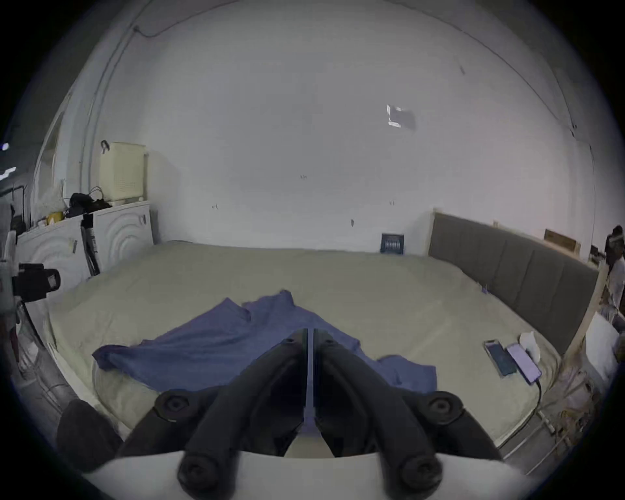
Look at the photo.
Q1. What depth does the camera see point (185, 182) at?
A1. 114.3 centimetres.

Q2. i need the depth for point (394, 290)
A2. 67.1 centimetres.

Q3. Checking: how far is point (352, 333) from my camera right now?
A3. 45.4 centimetres.

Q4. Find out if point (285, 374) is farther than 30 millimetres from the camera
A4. Yep.

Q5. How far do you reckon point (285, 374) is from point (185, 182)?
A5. 155.3 centimetres.

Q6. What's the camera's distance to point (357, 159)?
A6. 108.9 centimetres.

